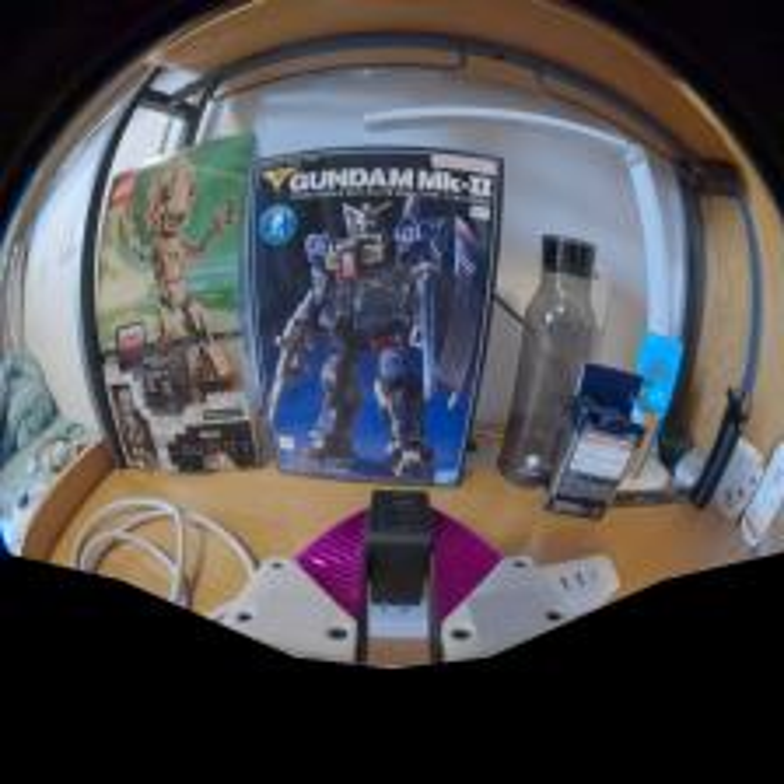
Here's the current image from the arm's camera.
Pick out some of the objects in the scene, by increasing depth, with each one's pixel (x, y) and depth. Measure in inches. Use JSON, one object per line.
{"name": "dark blue small box", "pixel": [607, 432], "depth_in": 8.2}
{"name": "blue Gundam model box", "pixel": [372, 274], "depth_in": 8.3}
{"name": "grey transparent water bottle", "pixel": [558, 334], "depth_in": 9.4}

